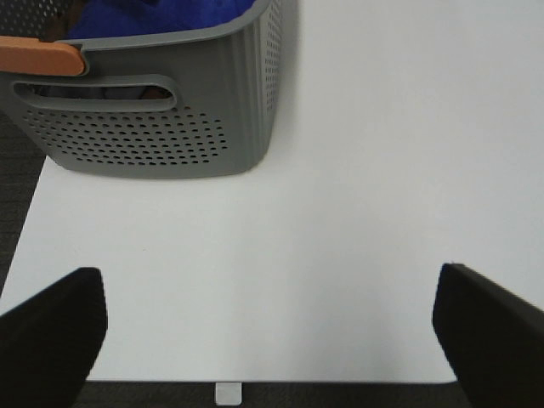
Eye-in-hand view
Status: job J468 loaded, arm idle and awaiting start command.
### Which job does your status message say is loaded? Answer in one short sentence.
The loaded job is J468.

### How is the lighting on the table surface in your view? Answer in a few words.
Bright and fairly even

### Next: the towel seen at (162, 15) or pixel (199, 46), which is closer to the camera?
pixel (199, 46)

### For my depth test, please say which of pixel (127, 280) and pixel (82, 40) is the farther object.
pixel (127, 280)

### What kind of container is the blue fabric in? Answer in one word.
Basket

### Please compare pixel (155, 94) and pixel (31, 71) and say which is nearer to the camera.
pixel (31, 71)

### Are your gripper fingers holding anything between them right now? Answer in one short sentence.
No, there is nothing between my gripper fingers.

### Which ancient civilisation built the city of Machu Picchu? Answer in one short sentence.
Machu Picchu was built by the Inca.

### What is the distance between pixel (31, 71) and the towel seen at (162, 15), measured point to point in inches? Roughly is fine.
8

